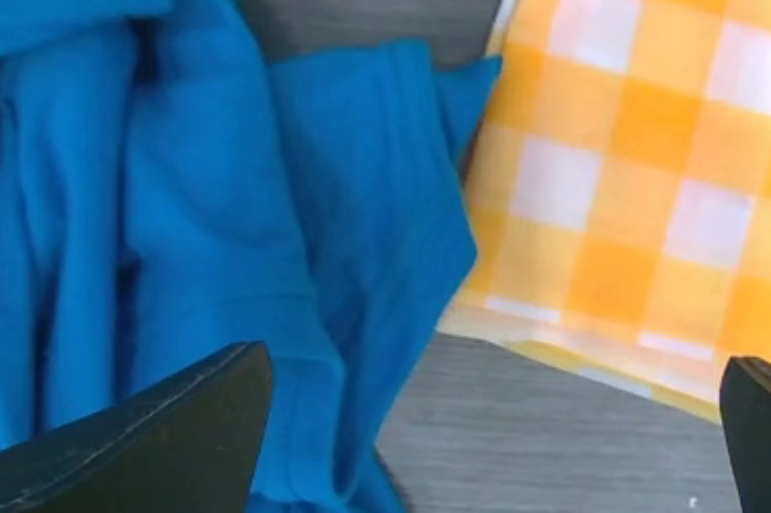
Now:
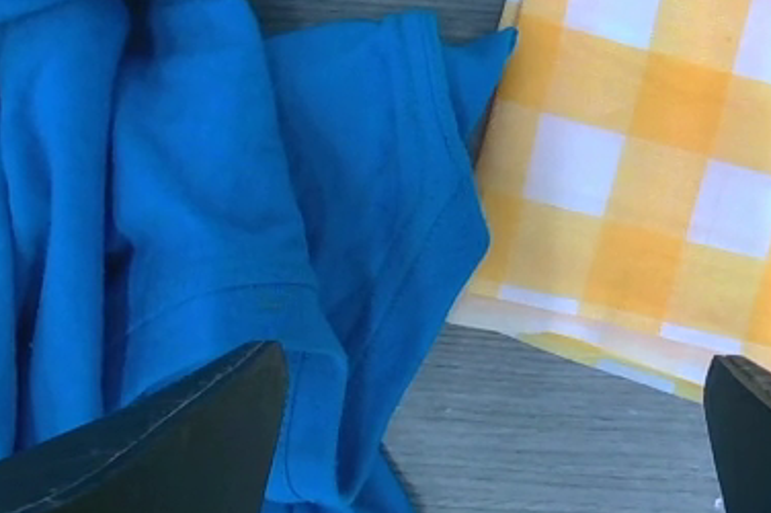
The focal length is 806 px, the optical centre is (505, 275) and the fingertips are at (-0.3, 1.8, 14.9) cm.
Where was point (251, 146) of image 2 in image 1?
[254, 166]
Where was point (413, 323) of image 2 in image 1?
[404, 331]
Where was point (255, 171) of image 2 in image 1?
[258, 190]
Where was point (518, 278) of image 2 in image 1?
[504, 289]
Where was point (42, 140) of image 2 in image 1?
[58, 161]
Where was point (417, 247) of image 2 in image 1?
[409, 260]
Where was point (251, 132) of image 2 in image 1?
[254, 153]
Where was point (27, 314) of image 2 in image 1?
[43, 324]
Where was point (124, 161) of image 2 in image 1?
[134, 180]
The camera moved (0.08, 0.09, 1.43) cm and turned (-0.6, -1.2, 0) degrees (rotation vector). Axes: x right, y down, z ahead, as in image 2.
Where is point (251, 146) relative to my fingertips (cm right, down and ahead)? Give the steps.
Match in image 1: (254, 166)
Lens distortion: small
Corrected for the turn = (254, 166) rotated by (0.6, 1.2, 0) degrees = (272, 158)
Parallax in x = 272 − 251 = 21 px
Pixels from centre = 272 − 505 = -233 px
Depth = (focal length × move right − pixels from centre × move ahead) ÷ parallax = (806 × 0.08 − (-233) × 1.43) ÷ 21 = (64.48 − (-333.19)) ÷ 21 = 397.67 ÷ 21 = 18.9 cm
Right of the camera = (x − centre x) × depth ÷ focal length = (251 − 505) × 18.9 ÷ 806 = -6.0 cm
Down from the camera = (y − centre y) × depth ÷ focal length = (146 − 275) × 18.9 ÷ 806 = -3.0 cm
From the fingertips = (right, down, depth) − fingertips = (-6.0, -3.0, 18.9) − (-0.3, 1.8, 14.9) = (-5.7, -4.8, 4.0) cm
Between the fingers? no
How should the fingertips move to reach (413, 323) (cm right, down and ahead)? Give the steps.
Match in image 1: (404, 331)
Lens distortion: small
Corrected for the turn = (404, 331) rotated by (0.6, 1.2, 0) degrees = (421, 322)
Parallax in x = 421 − 413 = 8 px, too small to triangulate
Depth ≈ 22.2 cm
Right of the camera = (x − centre x) × depth ÷ focal length = (413 − 505) × 22.2 ÷ 806 = -2.5 cm
Down from the camera = (y − centre y) × depth ÷ focal length = (323 − 275) × 22.2 ÷ 806 = 1.3 cm
From the fingertips = (right, down, depth) − fingertips = (-2.5, 1.3, 22.2) − (-0.3, 1.8, 14.9) = (-2.2, -0.5, 7.3) cm
Between the fingers? no
